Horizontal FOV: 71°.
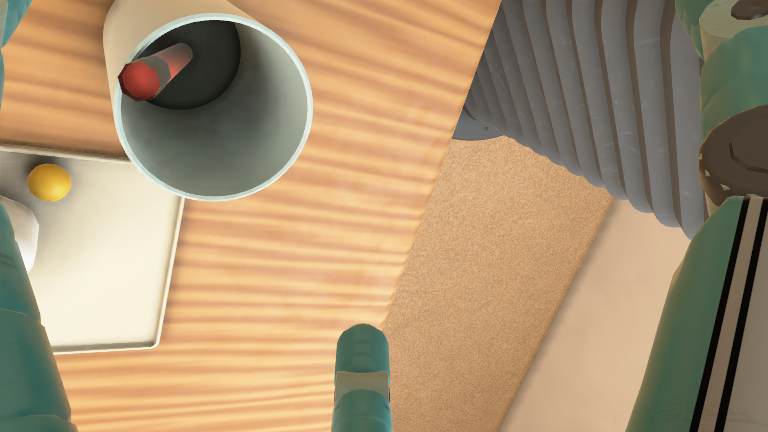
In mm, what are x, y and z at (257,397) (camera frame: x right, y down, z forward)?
(-115, 165, 488)

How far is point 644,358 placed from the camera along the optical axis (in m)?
1.71

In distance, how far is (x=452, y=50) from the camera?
409 mm

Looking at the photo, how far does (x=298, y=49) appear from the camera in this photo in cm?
35.6

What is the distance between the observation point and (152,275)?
38.2 cm

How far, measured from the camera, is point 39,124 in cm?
30.9

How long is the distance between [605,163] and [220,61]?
0.57 meters

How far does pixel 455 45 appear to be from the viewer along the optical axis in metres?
0.41

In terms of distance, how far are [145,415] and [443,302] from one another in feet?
4.30

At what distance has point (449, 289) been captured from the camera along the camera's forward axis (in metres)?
1.67

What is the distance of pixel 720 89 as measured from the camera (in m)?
0.08

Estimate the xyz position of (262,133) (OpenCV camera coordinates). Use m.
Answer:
(-0.063, -0.043, 0.277)

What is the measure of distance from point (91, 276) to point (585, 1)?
54.4 centimetres

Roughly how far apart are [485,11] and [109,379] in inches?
15.75

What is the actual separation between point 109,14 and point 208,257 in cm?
17.8

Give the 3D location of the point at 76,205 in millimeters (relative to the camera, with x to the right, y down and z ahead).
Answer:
(-193, -7, 337)

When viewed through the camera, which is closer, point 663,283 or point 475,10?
point 475,10

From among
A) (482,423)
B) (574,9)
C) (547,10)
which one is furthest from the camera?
(482,423)

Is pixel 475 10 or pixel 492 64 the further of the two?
pixel 492 64

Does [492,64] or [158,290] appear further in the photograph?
[492,64]

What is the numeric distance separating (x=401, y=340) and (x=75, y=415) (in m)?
1.33

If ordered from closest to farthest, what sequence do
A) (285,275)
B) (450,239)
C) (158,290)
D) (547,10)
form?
(158,290)
(285,275)
(547,10)
(450,239)

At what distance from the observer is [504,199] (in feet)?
5.23
